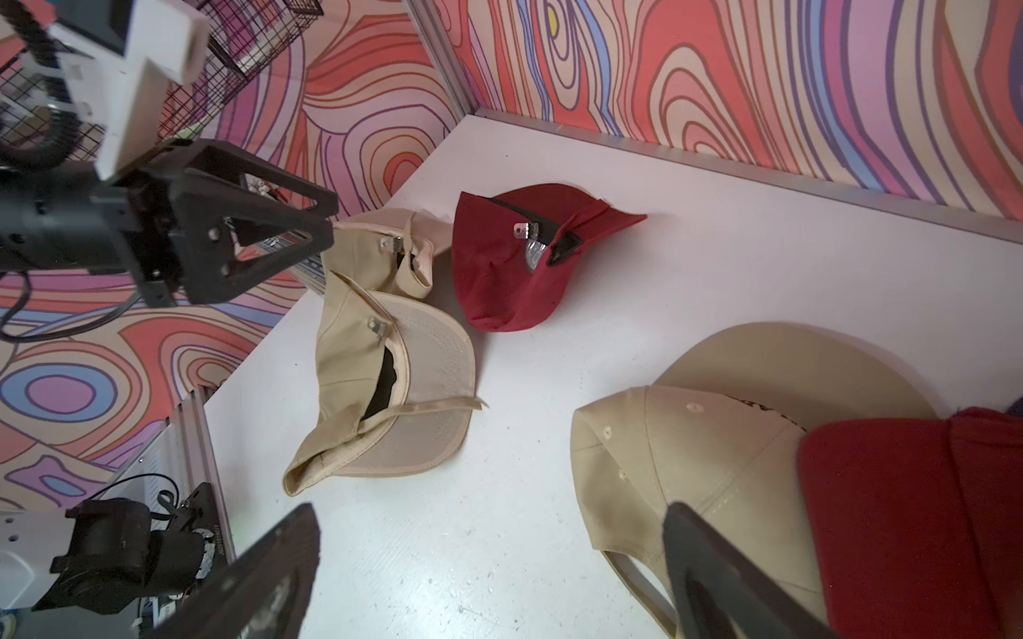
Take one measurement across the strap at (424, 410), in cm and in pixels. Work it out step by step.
Actual span ≈ 12.6 cm
Edges: (359, 424), (477, 399)
Span in the image = sqrt((477 - 359)^2 + (424 - 399)^2) = 121 px
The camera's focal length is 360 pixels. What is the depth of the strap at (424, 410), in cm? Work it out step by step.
Distance = focal length * actual span / span in the image = 360 * 12.6 / 121 = 37.5 cm
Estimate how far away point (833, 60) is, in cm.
31.5
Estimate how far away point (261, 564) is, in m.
0.07
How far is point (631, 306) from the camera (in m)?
0.39
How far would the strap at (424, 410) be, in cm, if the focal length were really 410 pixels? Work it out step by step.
Distance = focal length * actual span / span in the image = 410 * 12.6 / 121 = 42.7 cm
